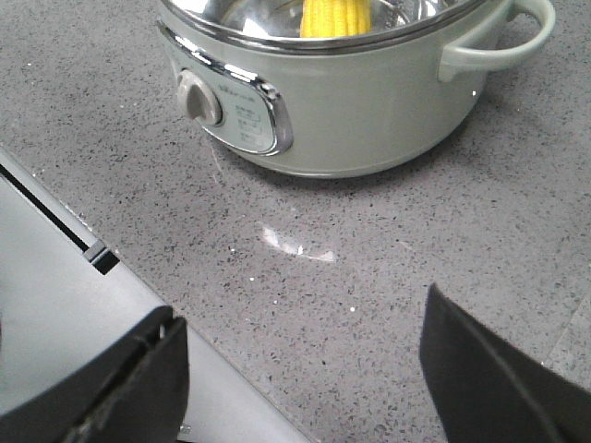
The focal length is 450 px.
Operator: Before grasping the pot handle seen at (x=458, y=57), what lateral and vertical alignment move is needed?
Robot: Just 87 millimetres to the right and 61 millimetres up.
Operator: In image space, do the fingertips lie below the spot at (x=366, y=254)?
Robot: Yes.
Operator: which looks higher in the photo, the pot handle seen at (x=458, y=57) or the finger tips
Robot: In the photo, the pot handle seen at (x=458, y=57) appears higher than the finger tips.
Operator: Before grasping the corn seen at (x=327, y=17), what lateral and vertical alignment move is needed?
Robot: Just 20 millimetres to the right and 85 millimetres up.
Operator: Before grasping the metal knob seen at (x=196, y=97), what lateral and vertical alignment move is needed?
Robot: Just 67 millimetres to the left and 36 millimetres up.
